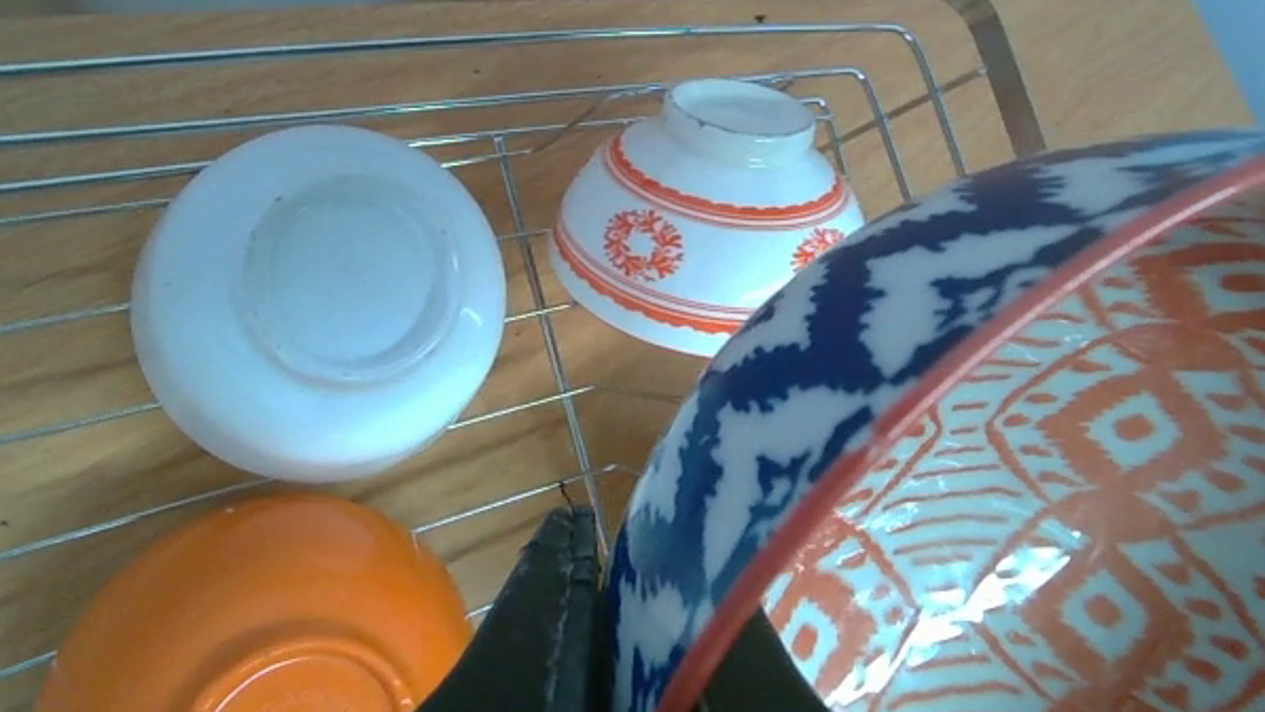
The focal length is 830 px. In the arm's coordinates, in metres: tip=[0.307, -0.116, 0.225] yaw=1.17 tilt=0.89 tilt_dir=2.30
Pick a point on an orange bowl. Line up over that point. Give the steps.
Orange bowl: pixel (278, 634)
Going straight down, the gripper lands at: (364, 543)
Error right in the picture: about -0.021 m
Error up in the picture: about -0.021 m
Picture right, in the arm's axes = (cos(yaw), sin(yaw)) = (cos(1.17), sin(1.17)) = (0.390, 0.921)
Picture up, in the arm's axes = (-sin(yaw), cos(yaw)) = (-0.921, 0.390)
Move = error right * picture right + error up * picture up = -0.021 * (0.390, 0.921) + (-0.021) * (-0.921, 0.390) = (0.011, -0.028) m
Target = tip + move = (0.307, -0.116) + (0.011, -0.028) = (0.318, -0.144) m
Length of the move = sqrt(0.011^2 + (-0.028)^2) = 0.030 m
Lined up before moving (within 0.02 m)? 0.030 >= 0.02, so no
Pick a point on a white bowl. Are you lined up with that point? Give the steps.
White bowl: pixel (321, 291)
Going straight down, the gripper lands at: (364, 543)
Error right in the picture: about -0.022 m
Error up in the picture: about 0.063 m
Picture right, in the arm's axes = (cos(yaw), sin(yaw)) = (cos(1.17), sin(1.17)) = (0.390, 0.921)
Picture up, in the arm's axes = (-sin(yaw), cos(yaw)) = (-0.921, 0.390)
Move = error right * picture right + error up * picture up = -0.022 * (0.390, 0.921) + 0.063 * (-0.921, 0.390) = (-0.067, 0.004) m
Target = tip + move = (0.307, -0.116) + (-0.067, 0.004) = (0.240, -0.112) m
Length of the move = sqrt((-0.067)^2 + 0.004^2) = 0.067 m
Lined up (within 0.02 m)? 0.067 >= 0.02, so no
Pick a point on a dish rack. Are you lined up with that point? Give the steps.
Dish rack: pixel (100, 90)
Going straight down, the gripper lands at: (364, 543)
Error right in the picture: about -0.093 m
Error up in the picture: about 0.143 m
Picture right, in the arm's axes = (cos(yaw), sin(yaw)) = (cos(1.17), sin(1.17)) = (0.390, 0.921)
Picture up, in the arm's axes = (-sin(yaw), cos(yaw)) = (-0.921, 0.390)
Move = error right * picture right + error up * picture up = -0.093 * (0.390, 0.921) + 0.143 * (-0.921, 0.390) = (-0.168, -0.030) m
Target = tip + move = (0.307, -0.116) + (-0.168, -0.030) = (0.139, -0.146) m
Length of the move = sqrt((-0.168)^2 + (-0.030)^2) = 0.171 m
Lined up (within 0.02 m)? 0.171 >= 0.02, so no
